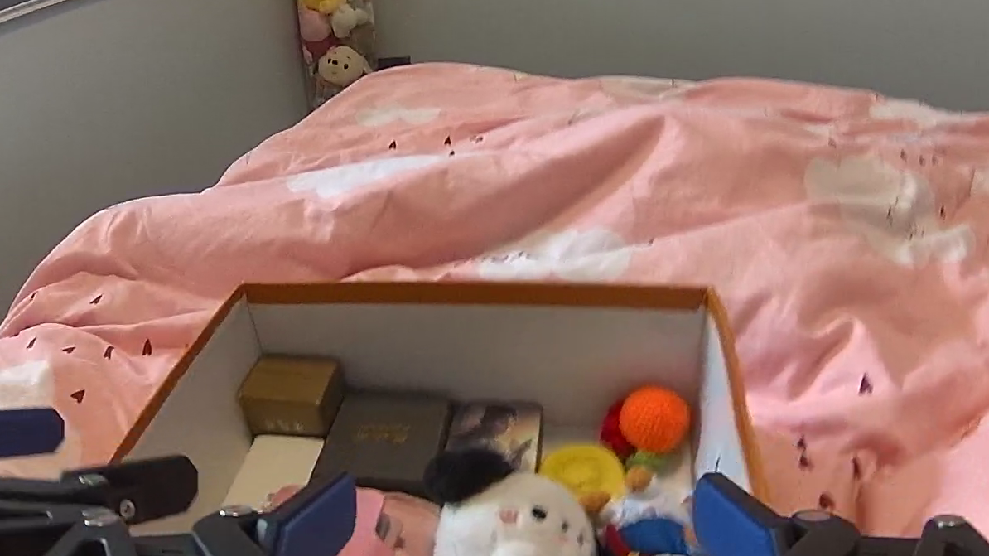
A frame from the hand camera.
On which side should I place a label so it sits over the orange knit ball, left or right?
Right
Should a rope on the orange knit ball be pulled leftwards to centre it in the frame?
Yes
